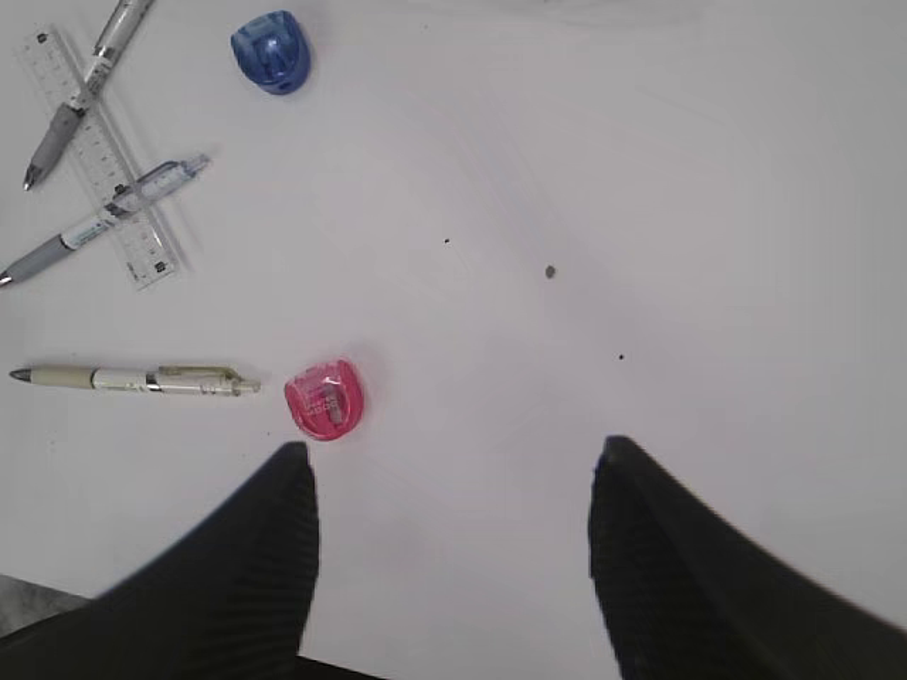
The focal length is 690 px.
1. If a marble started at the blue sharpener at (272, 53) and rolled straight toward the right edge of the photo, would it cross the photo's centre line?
yes
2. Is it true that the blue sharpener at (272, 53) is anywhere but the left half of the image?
no
